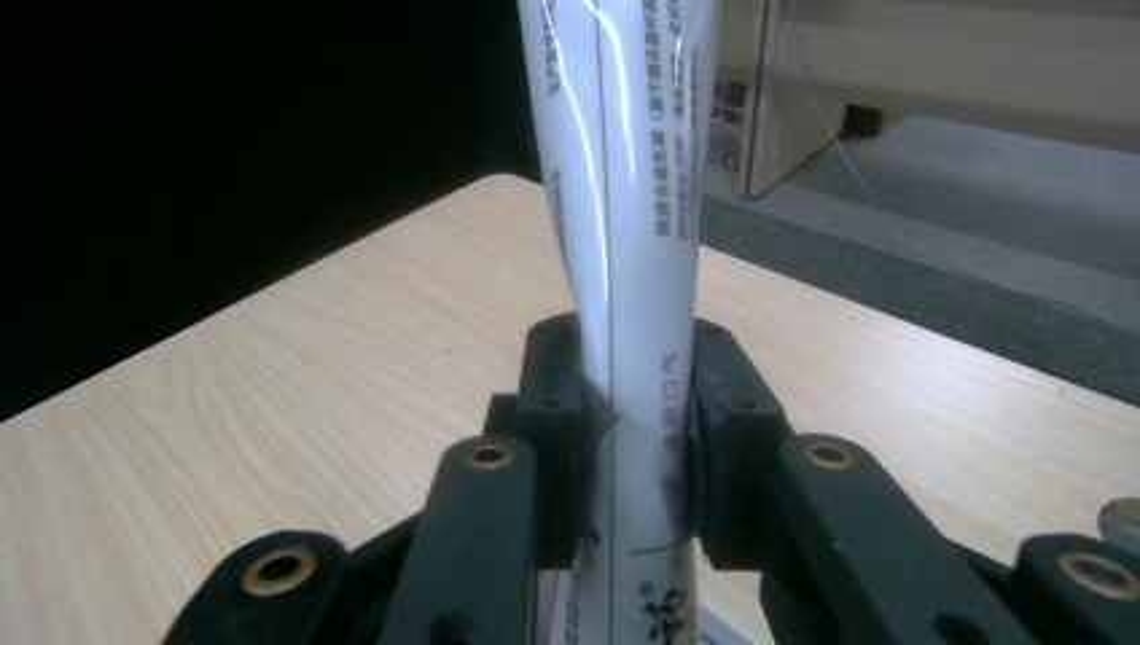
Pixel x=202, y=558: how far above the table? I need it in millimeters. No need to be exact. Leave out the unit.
0
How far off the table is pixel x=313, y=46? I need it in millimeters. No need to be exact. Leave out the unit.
135
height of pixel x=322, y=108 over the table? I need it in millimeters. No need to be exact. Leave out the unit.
83
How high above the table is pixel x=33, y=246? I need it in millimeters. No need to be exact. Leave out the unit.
64
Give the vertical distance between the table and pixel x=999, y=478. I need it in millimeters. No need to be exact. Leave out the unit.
0
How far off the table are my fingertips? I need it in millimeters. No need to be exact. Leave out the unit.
187
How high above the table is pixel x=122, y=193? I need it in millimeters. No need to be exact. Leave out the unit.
77
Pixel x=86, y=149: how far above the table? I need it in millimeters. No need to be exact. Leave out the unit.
115
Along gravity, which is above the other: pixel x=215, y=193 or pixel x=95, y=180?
pixel x=95, y=180
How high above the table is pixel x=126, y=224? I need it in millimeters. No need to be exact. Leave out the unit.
54
